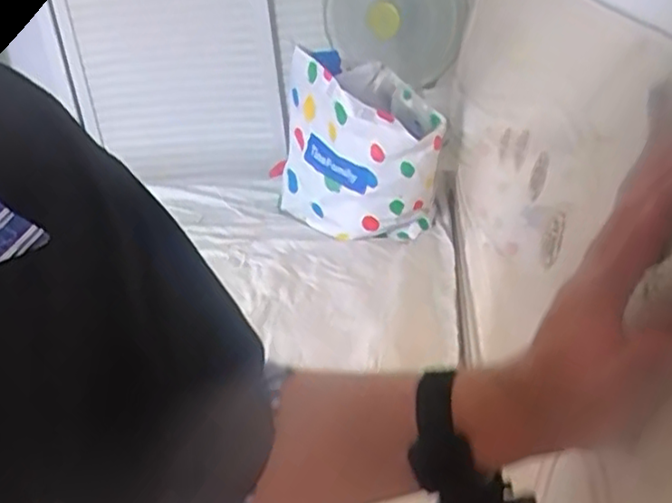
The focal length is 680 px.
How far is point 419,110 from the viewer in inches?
50.83

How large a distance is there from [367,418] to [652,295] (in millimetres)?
177

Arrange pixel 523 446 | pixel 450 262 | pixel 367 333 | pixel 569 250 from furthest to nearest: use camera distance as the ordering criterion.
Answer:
pixel 450 262 > pixel 367 333 > pixel 569 250 > pixel 523 446

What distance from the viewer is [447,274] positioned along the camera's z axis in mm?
1255

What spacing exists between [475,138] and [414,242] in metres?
0.289

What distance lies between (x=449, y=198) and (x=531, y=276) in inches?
18.69

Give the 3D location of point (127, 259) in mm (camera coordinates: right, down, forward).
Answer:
(-96, 4, 313)

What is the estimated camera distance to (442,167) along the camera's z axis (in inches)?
63.45

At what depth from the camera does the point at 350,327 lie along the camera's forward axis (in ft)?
3.506

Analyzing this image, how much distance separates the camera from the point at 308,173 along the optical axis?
1.385m

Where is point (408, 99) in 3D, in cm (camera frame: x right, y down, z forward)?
(13.9, -29.3, 131.0)

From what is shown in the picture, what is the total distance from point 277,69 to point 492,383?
2218mm

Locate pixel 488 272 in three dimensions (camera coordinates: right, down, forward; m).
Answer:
(0.263, 0.037, 1.170)

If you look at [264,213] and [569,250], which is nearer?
[569,250]

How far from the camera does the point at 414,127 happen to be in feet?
4.197

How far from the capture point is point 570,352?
1.147 ft

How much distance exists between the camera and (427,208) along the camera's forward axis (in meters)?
1.395

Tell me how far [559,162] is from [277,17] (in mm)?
1669

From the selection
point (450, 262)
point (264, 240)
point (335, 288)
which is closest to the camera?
point (335, 288)

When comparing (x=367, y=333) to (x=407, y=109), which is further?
(x=407, y=109)

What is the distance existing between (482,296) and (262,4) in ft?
5.375

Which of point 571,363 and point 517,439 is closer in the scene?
point 571,363

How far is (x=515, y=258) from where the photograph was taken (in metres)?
1.083
